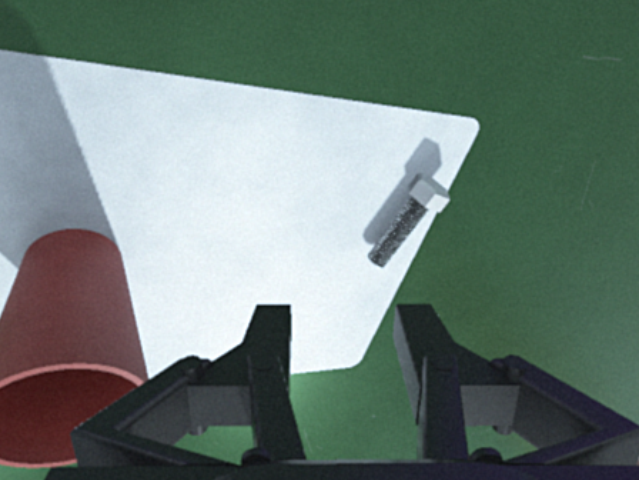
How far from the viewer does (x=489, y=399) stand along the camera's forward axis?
10.4 centimetres

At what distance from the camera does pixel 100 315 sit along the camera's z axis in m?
0.233

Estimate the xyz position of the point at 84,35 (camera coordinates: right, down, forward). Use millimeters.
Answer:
(-107, -93, 214)

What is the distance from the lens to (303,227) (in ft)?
1.107

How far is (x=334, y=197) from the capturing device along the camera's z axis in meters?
0.329

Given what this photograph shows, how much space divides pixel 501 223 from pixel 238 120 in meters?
0.245

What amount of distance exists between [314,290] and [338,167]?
113 millimetres

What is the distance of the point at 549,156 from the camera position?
37.3 cm

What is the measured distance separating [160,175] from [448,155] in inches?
7.53

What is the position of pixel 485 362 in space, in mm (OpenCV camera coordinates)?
(36, 26, 109)

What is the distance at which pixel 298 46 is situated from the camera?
0.251m

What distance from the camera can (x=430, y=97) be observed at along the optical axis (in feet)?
0.986

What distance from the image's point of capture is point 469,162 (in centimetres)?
34.9
